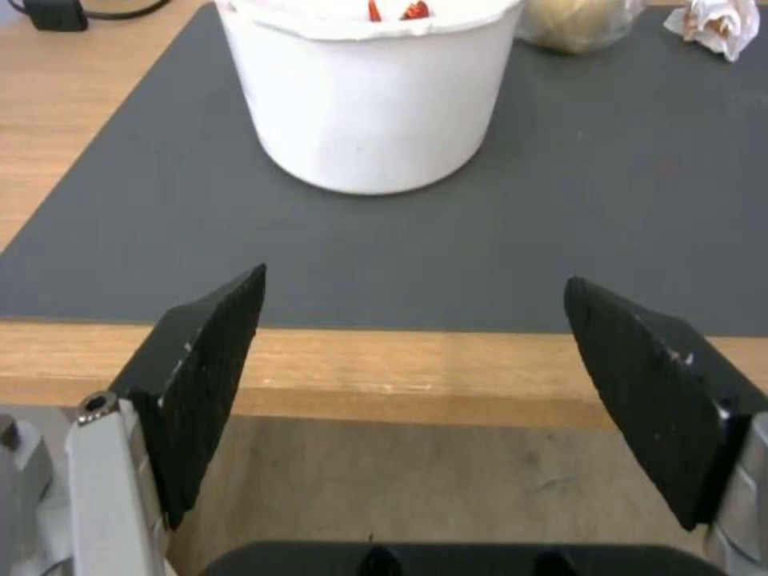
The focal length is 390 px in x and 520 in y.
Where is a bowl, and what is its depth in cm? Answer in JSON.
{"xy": [365, 87], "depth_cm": 19.5}
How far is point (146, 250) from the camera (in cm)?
22.3
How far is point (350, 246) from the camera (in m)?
0.231
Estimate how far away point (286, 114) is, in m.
0.220
